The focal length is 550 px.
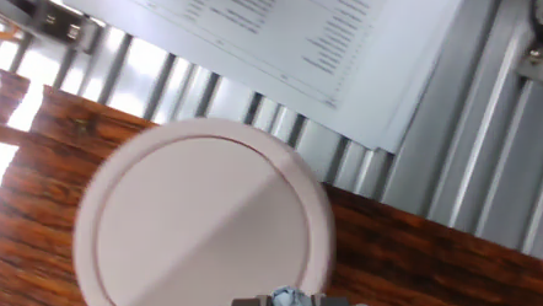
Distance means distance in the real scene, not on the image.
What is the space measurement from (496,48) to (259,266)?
28.4 centimetres

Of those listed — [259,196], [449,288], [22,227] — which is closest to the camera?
[259,196]

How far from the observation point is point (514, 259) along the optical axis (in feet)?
1.401

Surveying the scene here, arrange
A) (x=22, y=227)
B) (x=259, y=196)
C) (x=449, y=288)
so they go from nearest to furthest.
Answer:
(x=259, y=196) → (x=449, y=288) → (x=22, y=227)

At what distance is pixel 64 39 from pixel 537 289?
1.379ft

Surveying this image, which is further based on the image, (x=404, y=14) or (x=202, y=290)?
(x=404, y=14)

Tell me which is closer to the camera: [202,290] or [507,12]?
[202,290]

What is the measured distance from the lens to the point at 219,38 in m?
0.460

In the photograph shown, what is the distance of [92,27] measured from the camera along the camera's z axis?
1.515 ft

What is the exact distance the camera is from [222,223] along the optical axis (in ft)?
0.939

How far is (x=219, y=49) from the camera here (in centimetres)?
45.9

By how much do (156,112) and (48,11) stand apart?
11.1 centimetres

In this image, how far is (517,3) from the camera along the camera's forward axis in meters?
0.448

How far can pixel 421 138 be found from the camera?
443 millimetres

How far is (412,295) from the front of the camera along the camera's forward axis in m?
0.429

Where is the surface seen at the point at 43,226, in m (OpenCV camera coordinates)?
(-0.181, 0.059, 0.455)

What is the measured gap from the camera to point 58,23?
44.9cm

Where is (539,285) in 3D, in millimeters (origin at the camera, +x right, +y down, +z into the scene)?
(209, 103, 423)

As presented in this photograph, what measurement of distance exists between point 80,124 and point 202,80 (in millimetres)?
105

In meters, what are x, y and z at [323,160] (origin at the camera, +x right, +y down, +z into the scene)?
(0.042, 0.006, 0.446)

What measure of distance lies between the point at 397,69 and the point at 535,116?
117mm

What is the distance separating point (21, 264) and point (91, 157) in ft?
0.327

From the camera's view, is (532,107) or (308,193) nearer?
(308,193)
